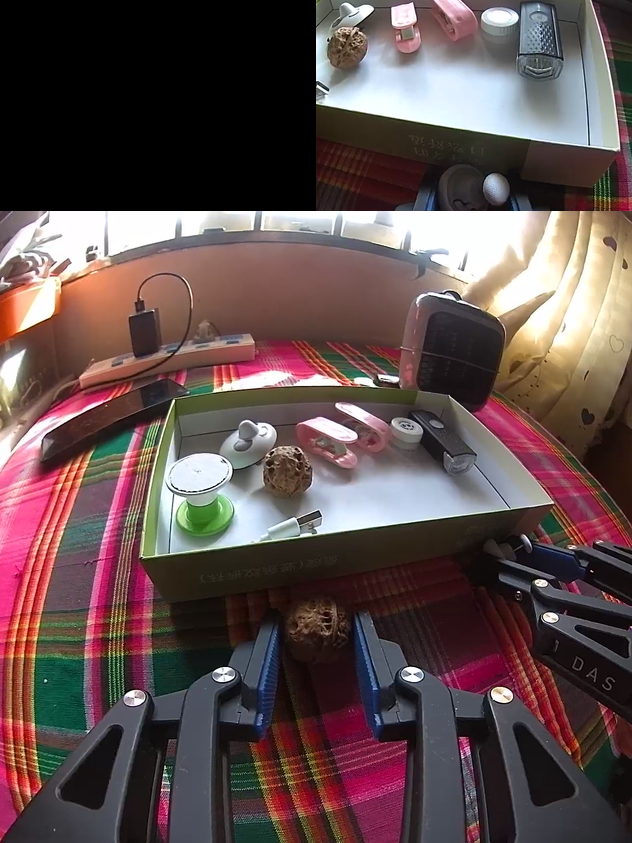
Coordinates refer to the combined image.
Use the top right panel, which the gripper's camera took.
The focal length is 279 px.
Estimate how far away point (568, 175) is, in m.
0.12
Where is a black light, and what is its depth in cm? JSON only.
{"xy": [539, 43], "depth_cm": 15.9}
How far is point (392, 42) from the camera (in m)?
0.20
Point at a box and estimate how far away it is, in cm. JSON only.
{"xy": [426, 143], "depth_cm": 11.8}
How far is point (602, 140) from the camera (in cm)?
11.9
